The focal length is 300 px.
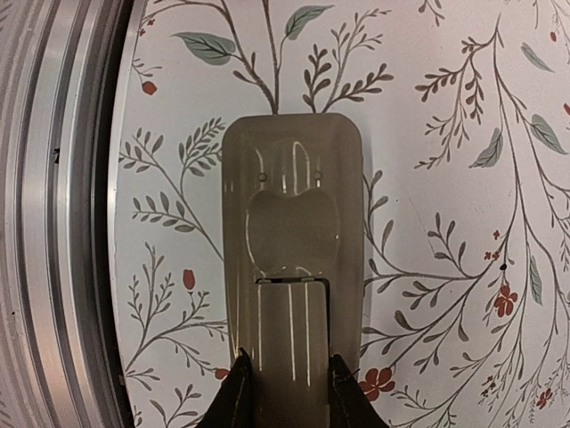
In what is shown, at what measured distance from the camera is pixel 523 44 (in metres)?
0.115

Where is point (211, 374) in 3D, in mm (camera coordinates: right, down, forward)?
(-34, 73, 120)

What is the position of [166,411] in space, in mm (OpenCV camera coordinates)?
(-60, 100, 121)

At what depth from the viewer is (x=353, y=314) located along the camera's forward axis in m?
0.096

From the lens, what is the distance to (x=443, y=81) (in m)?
0.117

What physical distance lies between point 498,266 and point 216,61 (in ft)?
0.518

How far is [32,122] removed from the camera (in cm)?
12.4

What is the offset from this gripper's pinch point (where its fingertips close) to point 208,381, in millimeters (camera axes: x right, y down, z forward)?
(-37, 24, 27)

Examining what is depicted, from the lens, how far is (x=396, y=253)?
118 mm

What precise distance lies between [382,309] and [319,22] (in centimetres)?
12.9

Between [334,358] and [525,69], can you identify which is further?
[525,69]

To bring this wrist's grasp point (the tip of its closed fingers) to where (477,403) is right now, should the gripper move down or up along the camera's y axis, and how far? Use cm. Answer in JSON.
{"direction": "down", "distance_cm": 4.8}

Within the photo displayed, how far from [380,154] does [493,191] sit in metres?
0.058

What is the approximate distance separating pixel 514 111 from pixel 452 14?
0.058 metres

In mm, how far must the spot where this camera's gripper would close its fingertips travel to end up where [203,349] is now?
47

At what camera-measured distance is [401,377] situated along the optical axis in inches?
4.63

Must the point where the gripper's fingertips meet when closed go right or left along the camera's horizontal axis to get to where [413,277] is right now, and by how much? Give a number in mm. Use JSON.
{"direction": "right", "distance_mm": 52}

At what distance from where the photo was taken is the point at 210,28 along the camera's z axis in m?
0.121

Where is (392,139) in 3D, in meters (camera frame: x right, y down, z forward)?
(0.044, -0.030, 0.118)

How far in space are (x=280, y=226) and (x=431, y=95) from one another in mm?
89

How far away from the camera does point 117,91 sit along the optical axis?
127 mm

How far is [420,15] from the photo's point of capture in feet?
0.385

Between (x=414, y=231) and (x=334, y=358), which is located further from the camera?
(x=414, y=231)

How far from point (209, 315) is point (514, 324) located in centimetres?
14.7

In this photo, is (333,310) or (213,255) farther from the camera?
(213,255)
